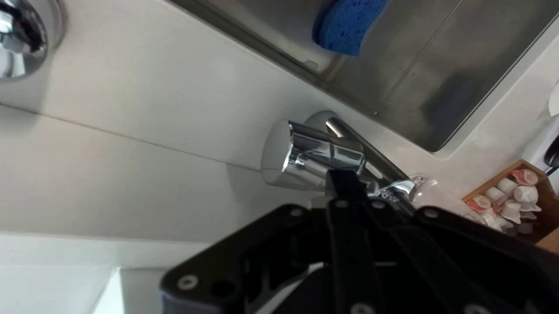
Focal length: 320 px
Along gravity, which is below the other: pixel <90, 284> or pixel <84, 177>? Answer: Pixel <84, 177>.
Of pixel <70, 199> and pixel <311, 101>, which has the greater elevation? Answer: Pixel <70, 199>.
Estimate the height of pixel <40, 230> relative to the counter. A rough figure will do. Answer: ~10 centimeters.
